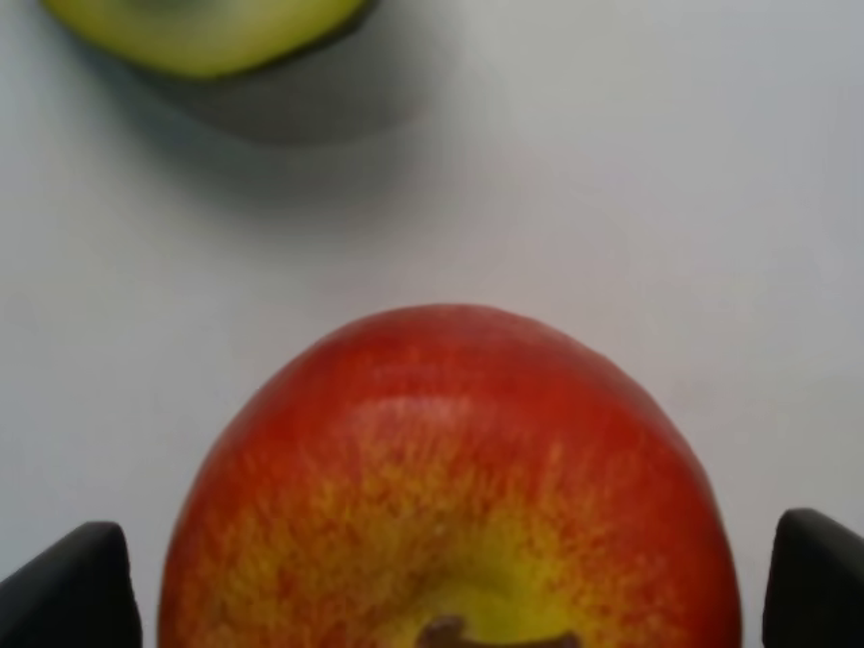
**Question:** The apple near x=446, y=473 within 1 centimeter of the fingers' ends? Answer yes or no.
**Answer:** No

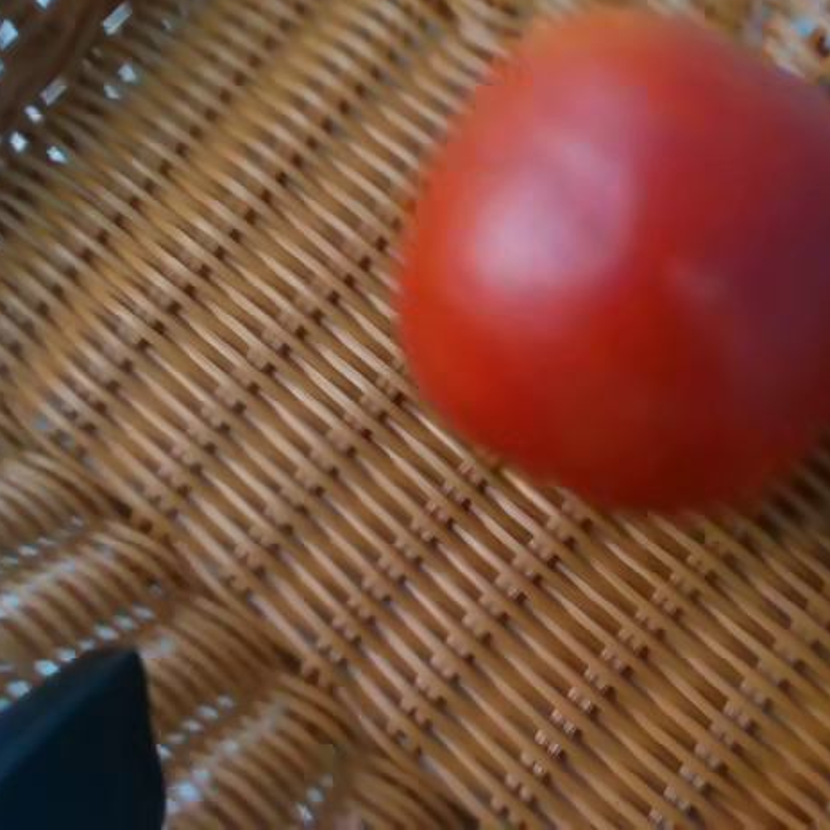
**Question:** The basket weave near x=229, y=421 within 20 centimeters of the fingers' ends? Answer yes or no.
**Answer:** Yes

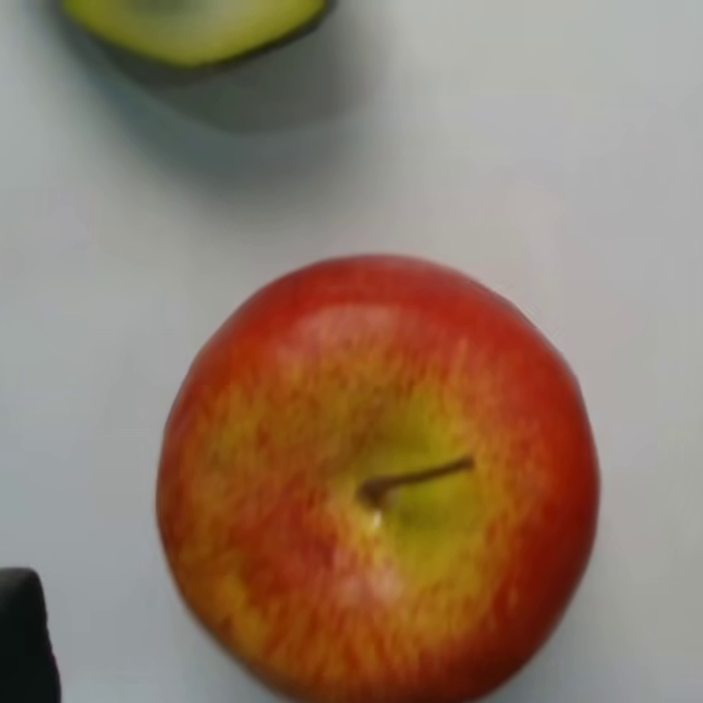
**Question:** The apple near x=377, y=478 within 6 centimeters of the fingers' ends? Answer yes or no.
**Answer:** Yes

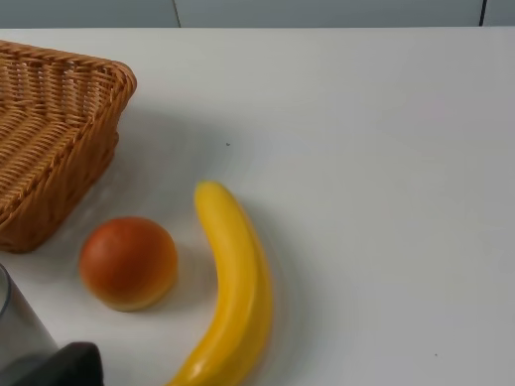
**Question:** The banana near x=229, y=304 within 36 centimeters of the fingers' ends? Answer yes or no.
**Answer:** Yes

